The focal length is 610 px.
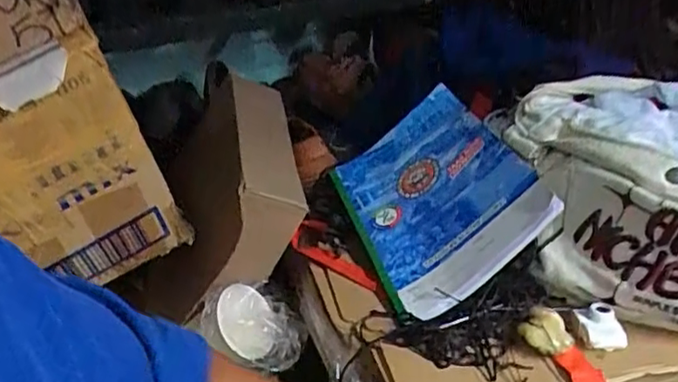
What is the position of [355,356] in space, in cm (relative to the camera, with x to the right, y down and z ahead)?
(1.4, 13.6, 50.6)

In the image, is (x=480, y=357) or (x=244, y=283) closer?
(x=480, y=357)

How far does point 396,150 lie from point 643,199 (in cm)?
26.0

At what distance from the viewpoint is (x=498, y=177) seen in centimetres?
54.8

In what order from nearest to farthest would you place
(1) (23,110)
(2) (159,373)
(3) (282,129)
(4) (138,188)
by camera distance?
(2) (159,373) → (1) (23,110) → (4) (138,188) → (3) (282,129)

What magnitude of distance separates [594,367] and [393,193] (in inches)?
9.78

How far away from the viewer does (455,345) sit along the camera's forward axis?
0.479m

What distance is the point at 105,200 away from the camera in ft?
1.597

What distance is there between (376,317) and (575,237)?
0.576ft

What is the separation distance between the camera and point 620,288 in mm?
471

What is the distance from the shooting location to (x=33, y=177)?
0.444m

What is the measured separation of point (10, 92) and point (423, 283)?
1.123 feet

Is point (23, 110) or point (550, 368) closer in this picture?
point (23, 110)

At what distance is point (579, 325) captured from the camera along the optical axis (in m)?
0.478

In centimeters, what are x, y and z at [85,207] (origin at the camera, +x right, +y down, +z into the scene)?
(-19.8, 1.3, 48.0)

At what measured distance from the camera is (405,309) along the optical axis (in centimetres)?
51.1

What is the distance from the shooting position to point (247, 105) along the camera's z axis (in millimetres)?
754

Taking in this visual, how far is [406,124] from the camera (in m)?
0.669

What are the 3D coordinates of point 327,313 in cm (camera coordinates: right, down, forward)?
(-1.1, 11.0, 55.2)

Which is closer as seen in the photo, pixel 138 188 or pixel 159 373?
pixel 159 373

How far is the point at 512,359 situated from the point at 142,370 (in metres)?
0.296

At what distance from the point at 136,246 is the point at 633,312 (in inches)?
16.00

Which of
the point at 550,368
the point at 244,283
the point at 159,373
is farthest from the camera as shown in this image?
the point at 244,283
